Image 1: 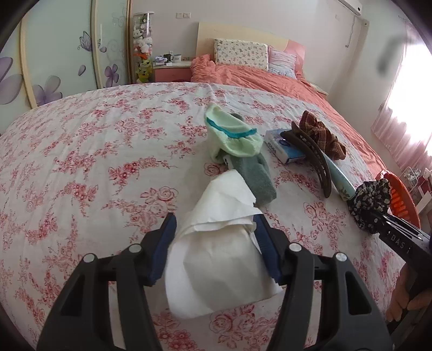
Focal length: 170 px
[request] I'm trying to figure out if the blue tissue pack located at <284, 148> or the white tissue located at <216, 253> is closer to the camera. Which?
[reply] The closer one is the white tissue.
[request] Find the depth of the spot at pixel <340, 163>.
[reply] It's about 23.0 centimeters away.
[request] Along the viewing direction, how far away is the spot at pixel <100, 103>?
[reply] Approximately 27.1 centimeters.
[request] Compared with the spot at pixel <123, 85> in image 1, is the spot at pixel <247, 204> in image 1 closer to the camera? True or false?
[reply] True.
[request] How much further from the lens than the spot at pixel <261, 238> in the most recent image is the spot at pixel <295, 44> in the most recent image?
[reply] By about 146.8 centimeters.
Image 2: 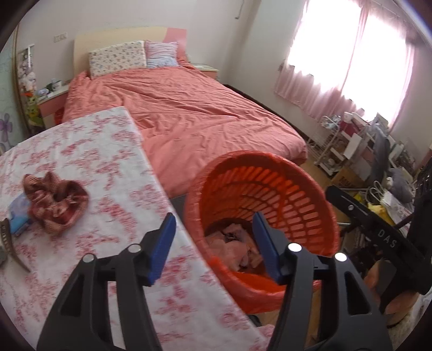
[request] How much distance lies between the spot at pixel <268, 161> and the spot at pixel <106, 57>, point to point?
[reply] My estimate is 195.9 centimeters.
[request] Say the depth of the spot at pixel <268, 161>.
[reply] I'd estimate 32.9 centimeters.
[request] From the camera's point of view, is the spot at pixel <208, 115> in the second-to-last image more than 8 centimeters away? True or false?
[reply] True.
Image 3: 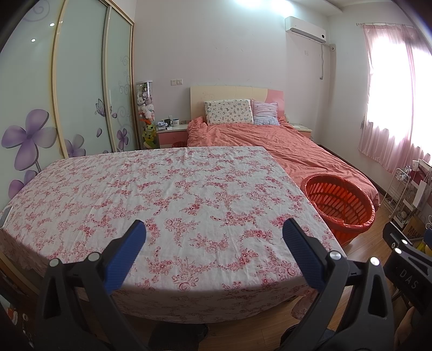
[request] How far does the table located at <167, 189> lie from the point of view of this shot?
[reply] Close to 42.7 centimeters.
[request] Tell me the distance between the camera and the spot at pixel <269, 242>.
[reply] I'd say 27.6 centimeters.
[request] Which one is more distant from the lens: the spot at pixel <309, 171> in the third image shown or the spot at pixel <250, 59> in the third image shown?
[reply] The farther one is the spot at pixel <250, 59> in the third image shown.
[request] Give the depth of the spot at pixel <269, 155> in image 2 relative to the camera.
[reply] The depth is 32.1 centimeters.
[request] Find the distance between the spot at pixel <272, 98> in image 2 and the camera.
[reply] 234.3 centimeters or so.
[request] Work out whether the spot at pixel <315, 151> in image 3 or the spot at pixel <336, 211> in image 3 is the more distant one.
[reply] It's the spot at pixel <315, 151> in image 3.
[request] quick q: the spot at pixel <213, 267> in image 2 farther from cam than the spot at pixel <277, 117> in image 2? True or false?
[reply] False.
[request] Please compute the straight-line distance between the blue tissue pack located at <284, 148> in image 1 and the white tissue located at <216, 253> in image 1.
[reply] About 16.3 centimeters.
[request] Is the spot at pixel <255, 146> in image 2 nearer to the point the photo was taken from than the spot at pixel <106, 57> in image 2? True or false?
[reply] True.
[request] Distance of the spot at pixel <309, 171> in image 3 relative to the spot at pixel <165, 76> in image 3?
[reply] Looks like 224.3 centimeters.
